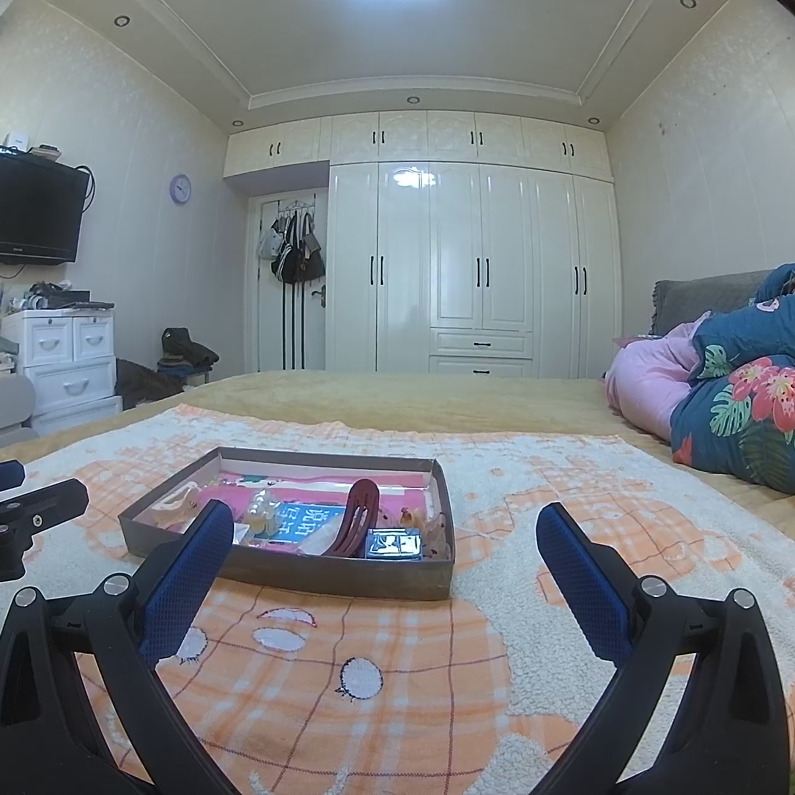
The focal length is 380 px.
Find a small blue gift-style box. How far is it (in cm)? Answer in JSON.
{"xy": [386, 542], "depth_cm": 27.3}
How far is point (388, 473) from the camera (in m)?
0.48
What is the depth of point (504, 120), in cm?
235.1
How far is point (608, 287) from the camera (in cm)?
249.2
